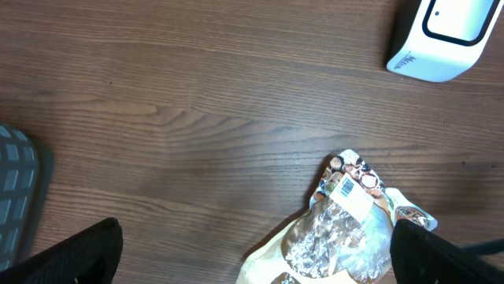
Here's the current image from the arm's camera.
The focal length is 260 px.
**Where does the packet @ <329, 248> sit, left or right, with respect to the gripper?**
Right.

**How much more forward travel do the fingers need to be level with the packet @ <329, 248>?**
15.1 centimeters.

